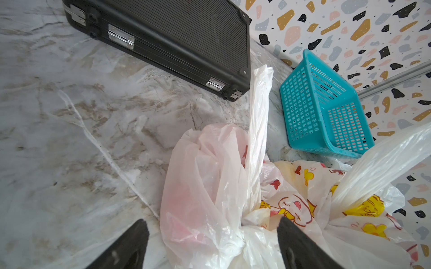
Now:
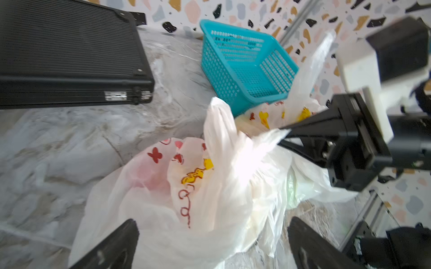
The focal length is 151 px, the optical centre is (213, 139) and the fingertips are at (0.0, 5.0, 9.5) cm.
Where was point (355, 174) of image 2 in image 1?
out of view
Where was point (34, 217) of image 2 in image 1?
[126, 158]
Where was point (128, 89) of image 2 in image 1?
[228, 83]
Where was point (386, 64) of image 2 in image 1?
out of view
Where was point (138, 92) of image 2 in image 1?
[234, 90]
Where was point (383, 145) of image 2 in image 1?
out of view
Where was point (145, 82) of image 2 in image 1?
[244, 85]
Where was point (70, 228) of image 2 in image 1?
[146, 182]
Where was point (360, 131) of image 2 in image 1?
out of view
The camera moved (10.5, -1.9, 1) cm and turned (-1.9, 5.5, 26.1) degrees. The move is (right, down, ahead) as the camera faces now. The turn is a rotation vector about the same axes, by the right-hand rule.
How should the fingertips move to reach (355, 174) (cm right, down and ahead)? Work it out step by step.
Same point in image 1: out of view, so can't triangulate
Depth by eye ≈ 15.7 cm
Right of the camera ≈ 14.9 cm
Down from the camera ≈ 3.3 cm
From the fingertips = (right, down, depth) − fingertips = (14.9, 3.3, 15.7) − (0.0, 5.0, 9.5) = (14.9, -1.7, 6.2) cm
Would closing now pinch that exact spot? no
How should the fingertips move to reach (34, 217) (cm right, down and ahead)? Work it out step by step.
Same point in image 1: (126, 158)
Lens distortion: small
Without the rotation = (126, 158) rotated by (1.9, -5.5, -26.1) degrees = (124, 195)
Shift in x = 124 − 34 = 90 px
Pixels from centre = 124 − 213 = -89 px
Depth = (focal length × move right − pixels from centre × move ahead) / shift = (151 × 10.5 − (-89) × 1) / 90 = (1585.5 − (-89)) / 90 = 1674.5 / 90 = 18.6 cm
Right of the camera ≈ -22.2 cm
Down from the camera ≈ 9.0 cm
From the fingertips = (right, down, depth) − fingertips = (-22.2, 9.0, 18.6) − (0.0, 5.0, 9.5) = (-22.2, 4.0, 9.1) cm
Would closing now pinch that exact spot? no
